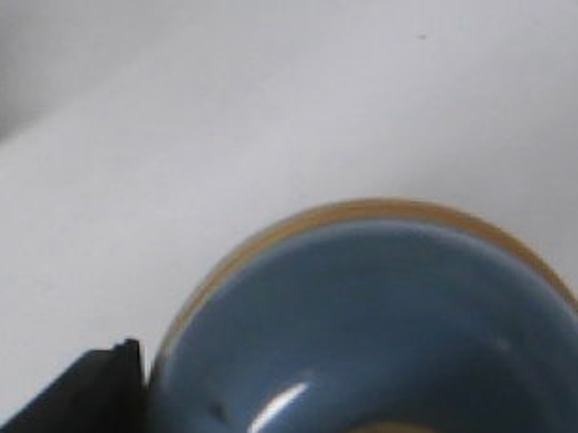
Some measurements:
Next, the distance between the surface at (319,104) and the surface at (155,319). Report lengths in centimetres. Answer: 6.7
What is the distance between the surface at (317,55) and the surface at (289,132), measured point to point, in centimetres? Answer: 2.2
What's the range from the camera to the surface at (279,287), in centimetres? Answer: 9.6
